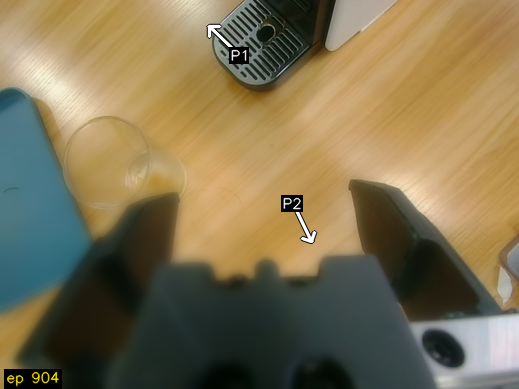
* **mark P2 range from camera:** 25.0 centimeters
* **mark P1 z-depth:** 26.3 centimeters
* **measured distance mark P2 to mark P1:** 25.9 centimeters
